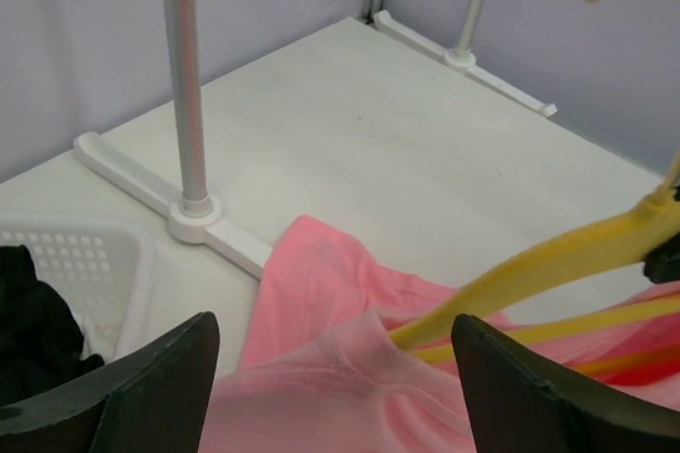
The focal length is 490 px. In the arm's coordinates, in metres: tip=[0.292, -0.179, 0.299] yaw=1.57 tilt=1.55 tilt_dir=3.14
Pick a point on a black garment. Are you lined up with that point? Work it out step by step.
Black garment: at (13, 332)
Where the gripper would land if lowered straight down: (330, 378)
Error right in the picture ≈ -0.206 m
Error up in the picture ≈ 0.090 m
Picture right, in the arm's axes = (cos(yaw), sin(yaw)) = (cos(1.57), sin(1.57)) = (0.001, 1.000)
Picture up, in the arm's axes = (-sin(yaw), cos(yaw)) = (-1.000, 0.001)
Move = error right * picture right + error up * picture up = -0.206 * (0.001, 1.000) + 0.090 * (-1.000, 0.001) = (-0.090, -0.206) m
New position = tip + move = (0.292, -0.179) + (-0.090, -0.206) = (0.202, -0.385) m
Length of the move = sqrt((-0.090)^2 + (-0.206)^2) = 0.225 m
Lined up (within 0.02 m)? 0.225 >= 0.02, so no
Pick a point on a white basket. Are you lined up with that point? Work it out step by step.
White basket: at (99, 261)
Where the gripper would land if lowered straight down: (330, 378)
Error right in the picture ≈ -0.190 m
Error up in the picture ≈ 0.186 m
Picture right, in the arm's axes = (cos(yaw), sin(yaw)) = (cos(1.57), sin(1.57)) = (0.001, 1.000)
Picture up, in the arm's axes = (-sin(yaw), cos(yaw)) = (-1.000, 0.001)
Move = error right * picture right + error up * picture up = -0.190 * (0.001, 1.000) + 0.186 * (-1.000, 0.001) = (-0.186, -0.190) m
New position = tip + move = (0.292, -0.179) + (-0.186, -0.190) = (0.106, -0.369) m
Length of the move = sqrt((-0.186)^2 + (-0.190)^2) = 0.266 m
Lined up (within 0.02 m)? 0.266 >= 0.02, so no
